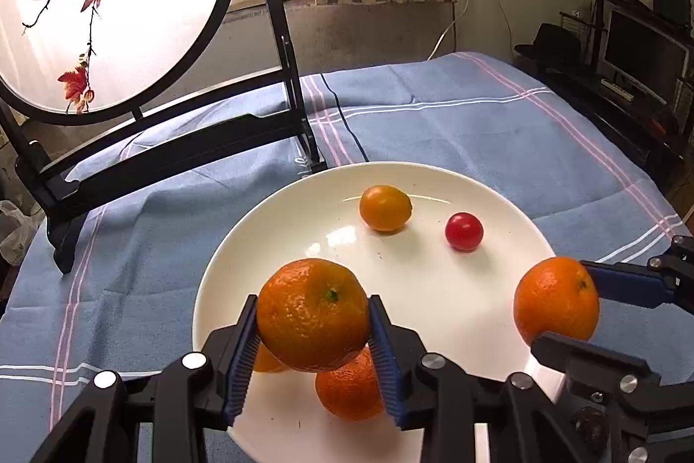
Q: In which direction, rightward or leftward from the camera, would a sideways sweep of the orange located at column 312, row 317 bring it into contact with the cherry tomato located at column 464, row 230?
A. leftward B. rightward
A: B
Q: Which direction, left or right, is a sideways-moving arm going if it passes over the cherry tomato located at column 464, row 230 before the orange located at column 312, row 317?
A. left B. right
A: A
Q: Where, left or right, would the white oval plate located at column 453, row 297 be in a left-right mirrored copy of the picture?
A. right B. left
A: B
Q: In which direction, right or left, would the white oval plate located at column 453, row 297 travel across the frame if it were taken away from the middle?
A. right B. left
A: A
